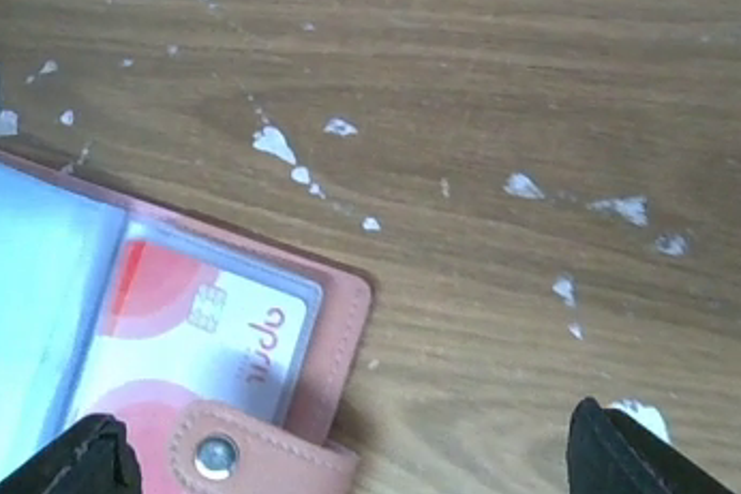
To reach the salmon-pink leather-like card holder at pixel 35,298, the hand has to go left.
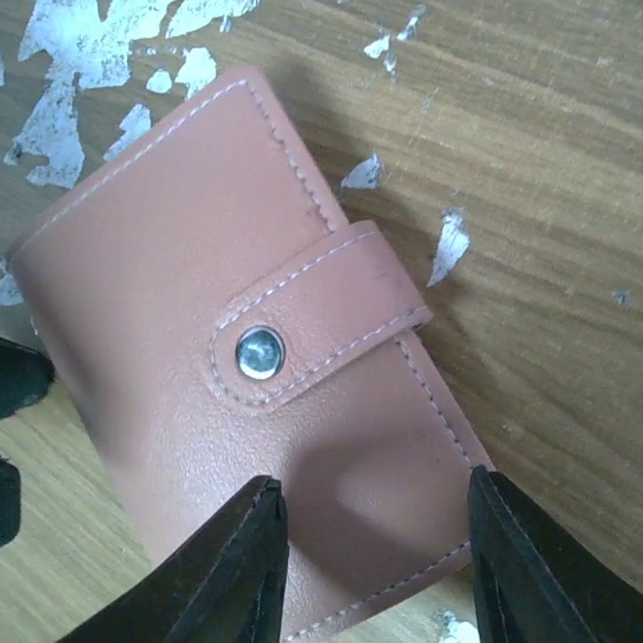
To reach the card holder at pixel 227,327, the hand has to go left.
